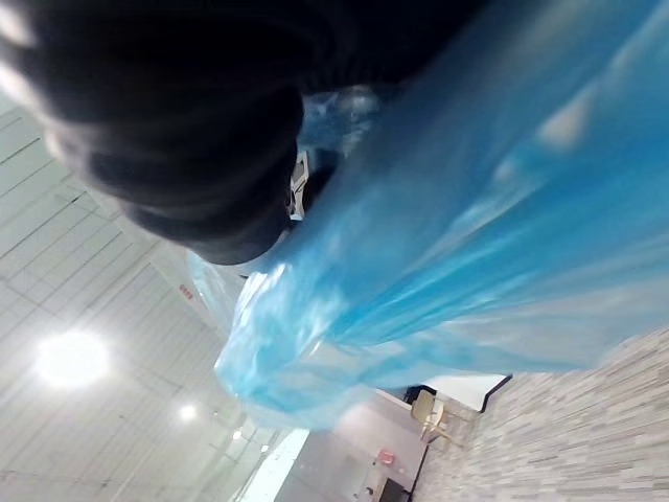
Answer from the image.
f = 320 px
What's the range from the camera to point (x=376, y=56) in centimetres? Tell me briefly.
Estimated at 5.3 cm.
Please give distance of point (x=302, y=234) from point (x=95, y=49). (Unit: centimetres) Tell me briefly.
Looks like 5.8 cm.
what is distance of point (x=302, y=217) to the camera
(Unit: centimetres) Answer in a sentence.
The depth is 8.6 cm.
Please determine how far apart point (x=328, y=225) and point (x=600, y=485) are. (Unit: centimetres) Tell me briefly.
Around 193.6 cm.
depth from camera for point (x=302, y=234)
(Unit: centimetres) Tell me briefly.
Approximately 8.6 cm.
how far away is point (x=95, y=49) from the camera in this shot
(Unit: centimetres) Answer in a sentence.
Point (x=95, y=49) sits about 3.3 cm away.
